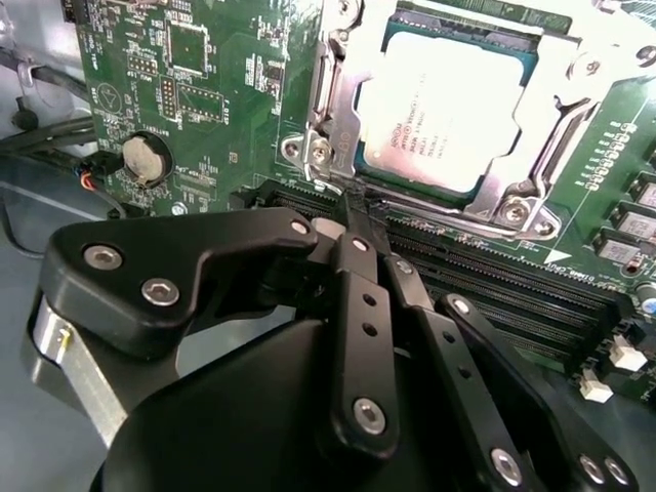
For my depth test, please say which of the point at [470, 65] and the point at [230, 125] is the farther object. point at [230, 125]
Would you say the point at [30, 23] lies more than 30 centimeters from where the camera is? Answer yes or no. no
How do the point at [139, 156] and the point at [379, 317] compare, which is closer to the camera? point at [379, 317]
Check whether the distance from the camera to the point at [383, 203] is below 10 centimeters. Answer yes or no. no
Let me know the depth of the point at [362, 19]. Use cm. 11.7
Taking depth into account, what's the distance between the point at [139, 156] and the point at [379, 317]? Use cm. 13.7
